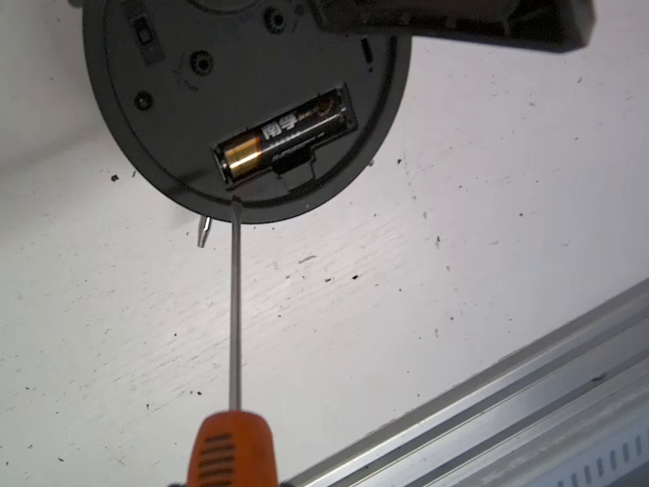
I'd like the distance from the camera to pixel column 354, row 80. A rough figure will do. 17 centimetres from the camera.
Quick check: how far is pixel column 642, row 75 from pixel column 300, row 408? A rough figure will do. Around 27 centimetres.
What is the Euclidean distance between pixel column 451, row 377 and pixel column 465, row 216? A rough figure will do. About 10 centimetres, straight-line.
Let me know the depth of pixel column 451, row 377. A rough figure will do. Somewhere near 29 centimetres.
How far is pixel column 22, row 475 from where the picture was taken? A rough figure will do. Pixel column 22, row 475 sits about 19 centimetres away.
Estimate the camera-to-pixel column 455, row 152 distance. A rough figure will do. That's 25 centimetres.
